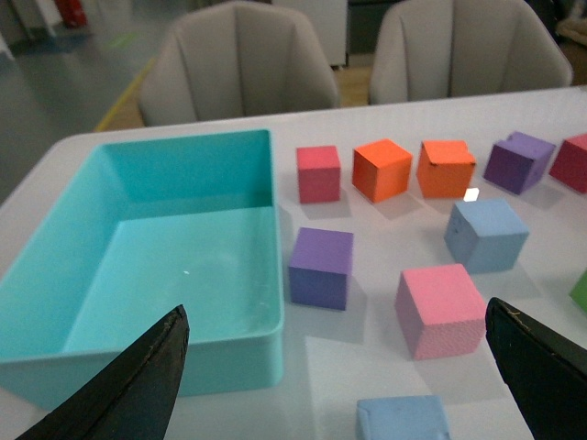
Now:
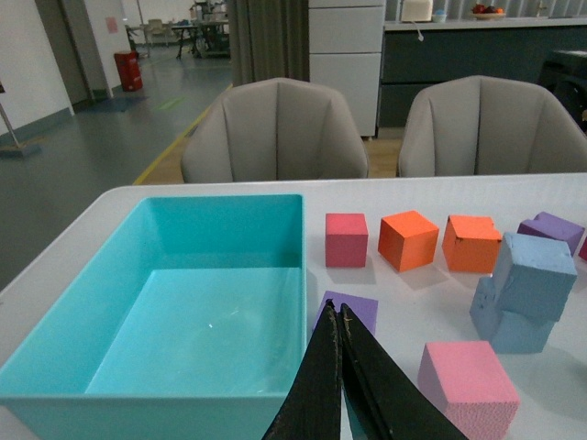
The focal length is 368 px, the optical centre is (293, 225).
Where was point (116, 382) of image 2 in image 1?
[95, 337]
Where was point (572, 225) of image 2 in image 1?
[544, 144]
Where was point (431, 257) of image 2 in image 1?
[405, 185]
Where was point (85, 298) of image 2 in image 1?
[48, 256]
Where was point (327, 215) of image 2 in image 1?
[298, 150]
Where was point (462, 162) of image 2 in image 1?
[435, 85]
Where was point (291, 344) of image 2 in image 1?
[269, 283]
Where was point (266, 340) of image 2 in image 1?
[244, 281]
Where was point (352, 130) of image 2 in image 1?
[320, 57]
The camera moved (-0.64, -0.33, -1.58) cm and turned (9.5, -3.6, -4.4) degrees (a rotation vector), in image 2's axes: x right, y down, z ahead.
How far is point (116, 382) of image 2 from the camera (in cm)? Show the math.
In image 1: (95, 337)
Lens distortion: small
Corrected for the turn = (95, 337) rotated by (-9.5, 3.6, 4.4) degrees = (102, 387)
Disparity in x = 102 - 116 = -14 px
Pixels from centre = 102 - 293 = -191 px
Depth = (focal length * move right - pixels from centre * move ahead) / disparity = (368 * (-0.64) - (-191) * (-1.58)) / (-14) = (-235.52 - 301.78) / (-14) = -537.3 / (-14) = 38.4 cm
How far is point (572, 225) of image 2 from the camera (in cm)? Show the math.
In image 1: (544, 144)
Lens distortion: small
Corrected for the turn = (544, 144) rotated by (-9.5, 3.6, 4.4) degrees = (578, 225)
Disparity in x = 578 - 572 = 6 px, too small to triangulate
Estimated depth ≈ 49.8 cm
